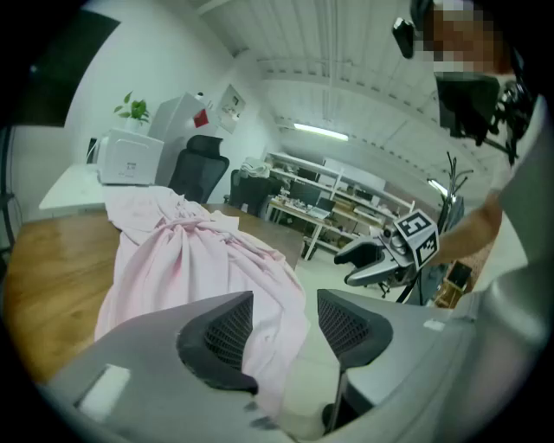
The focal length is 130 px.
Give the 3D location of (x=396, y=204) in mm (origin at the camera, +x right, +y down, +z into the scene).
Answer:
(3027, -491, 2770)

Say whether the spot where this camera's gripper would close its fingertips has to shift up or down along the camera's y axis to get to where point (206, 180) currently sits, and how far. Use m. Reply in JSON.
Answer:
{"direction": "up", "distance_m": 0.356}

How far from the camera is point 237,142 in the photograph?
2.01 metres

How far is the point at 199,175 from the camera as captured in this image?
832 millimetres

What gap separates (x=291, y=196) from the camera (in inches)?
107.54

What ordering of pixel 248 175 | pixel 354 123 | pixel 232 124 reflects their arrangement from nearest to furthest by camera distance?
1. pixel 248 175
2. pixel 232 124
3. pixel 354 123

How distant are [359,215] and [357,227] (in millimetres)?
386

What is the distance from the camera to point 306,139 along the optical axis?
3341 millimetres

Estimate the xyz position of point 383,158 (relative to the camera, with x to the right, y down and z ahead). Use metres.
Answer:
(2.451, -1.539, 2.450)

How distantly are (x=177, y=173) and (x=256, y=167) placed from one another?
0.70m

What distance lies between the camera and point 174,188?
0.83 meters

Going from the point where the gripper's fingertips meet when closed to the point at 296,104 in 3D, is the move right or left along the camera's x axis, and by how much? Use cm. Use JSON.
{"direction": "right", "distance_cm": 32.4}

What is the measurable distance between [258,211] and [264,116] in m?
2.43

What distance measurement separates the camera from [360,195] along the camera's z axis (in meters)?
2.88

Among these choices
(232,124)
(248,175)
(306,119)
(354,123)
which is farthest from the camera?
(306,119)

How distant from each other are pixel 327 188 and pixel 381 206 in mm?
1388

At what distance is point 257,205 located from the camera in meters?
1.38

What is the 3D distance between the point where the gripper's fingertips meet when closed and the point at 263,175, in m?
1.27

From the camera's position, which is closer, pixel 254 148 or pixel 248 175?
pixel 248 175

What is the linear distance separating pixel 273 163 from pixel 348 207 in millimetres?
2255

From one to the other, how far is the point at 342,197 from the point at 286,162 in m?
1.89

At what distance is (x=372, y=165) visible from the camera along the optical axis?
2901 mm

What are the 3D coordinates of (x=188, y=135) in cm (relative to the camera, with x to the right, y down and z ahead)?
(-85.9, -81.8, 92.8)

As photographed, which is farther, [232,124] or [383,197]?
[383,197]

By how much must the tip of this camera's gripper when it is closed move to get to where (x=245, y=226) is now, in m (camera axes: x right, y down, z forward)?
(-0.180, -0.038, 0.514)

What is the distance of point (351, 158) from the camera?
3.09 meters
